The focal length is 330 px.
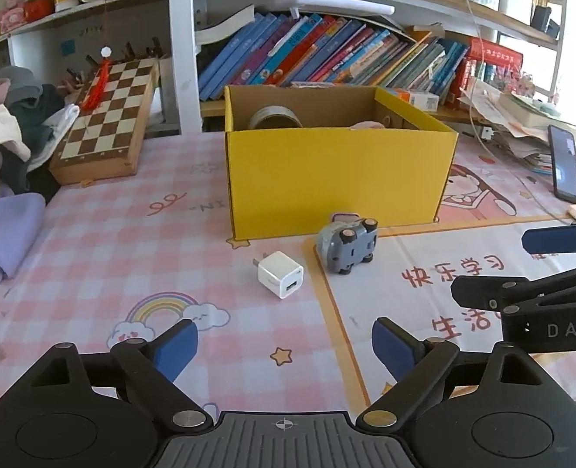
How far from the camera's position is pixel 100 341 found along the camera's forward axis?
227 millimetres

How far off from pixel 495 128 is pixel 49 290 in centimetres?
87.0

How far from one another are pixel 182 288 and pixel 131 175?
0.263 m

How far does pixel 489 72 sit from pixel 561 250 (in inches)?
30.61

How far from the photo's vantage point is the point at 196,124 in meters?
0.584

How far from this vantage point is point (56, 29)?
57.7 centimetres

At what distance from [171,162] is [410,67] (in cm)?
56.6

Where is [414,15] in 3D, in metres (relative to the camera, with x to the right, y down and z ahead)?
(0.338, -0.589, 0.680)

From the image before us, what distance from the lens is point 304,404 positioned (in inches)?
7.81

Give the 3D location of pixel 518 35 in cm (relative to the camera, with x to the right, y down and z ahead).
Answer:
(66.3, -57.9, 63.1)

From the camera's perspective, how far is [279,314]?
262 millimetres

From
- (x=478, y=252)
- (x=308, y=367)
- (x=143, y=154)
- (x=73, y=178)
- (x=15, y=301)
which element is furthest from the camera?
(x=143, y=154)

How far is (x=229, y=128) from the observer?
0.898ft

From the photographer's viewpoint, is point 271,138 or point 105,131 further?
point 105,131

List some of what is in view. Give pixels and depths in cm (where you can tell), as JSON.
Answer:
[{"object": "white USB charger", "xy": [281, 273], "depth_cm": 26.6}, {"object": "yellow cardboard box", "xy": [337, 175], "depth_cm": 30.6}, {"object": "phone", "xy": [565, 164]}, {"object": "folding chessboard", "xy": [108, 118], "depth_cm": 44.9}, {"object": "grey toy car", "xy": [347, 245], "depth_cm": 28.1}]

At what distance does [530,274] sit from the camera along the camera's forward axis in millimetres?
301

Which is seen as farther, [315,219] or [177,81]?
[177,81]

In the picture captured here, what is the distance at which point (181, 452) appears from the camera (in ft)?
0.156
